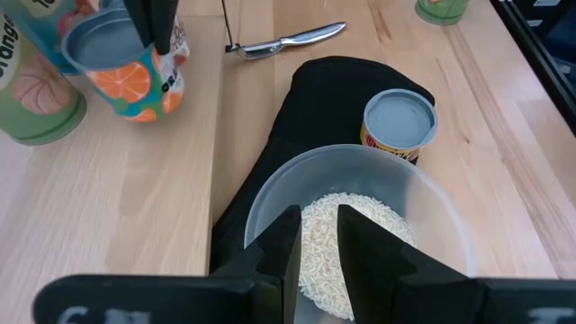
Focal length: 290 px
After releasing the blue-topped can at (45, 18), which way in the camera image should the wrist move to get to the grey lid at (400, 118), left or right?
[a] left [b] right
[b] right
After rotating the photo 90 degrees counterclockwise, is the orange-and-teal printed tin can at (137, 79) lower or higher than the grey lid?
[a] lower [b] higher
[a] lower
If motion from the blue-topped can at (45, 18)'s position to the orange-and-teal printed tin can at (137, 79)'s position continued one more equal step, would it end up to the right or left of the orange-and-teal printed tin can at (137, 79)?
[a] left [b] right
[b] right
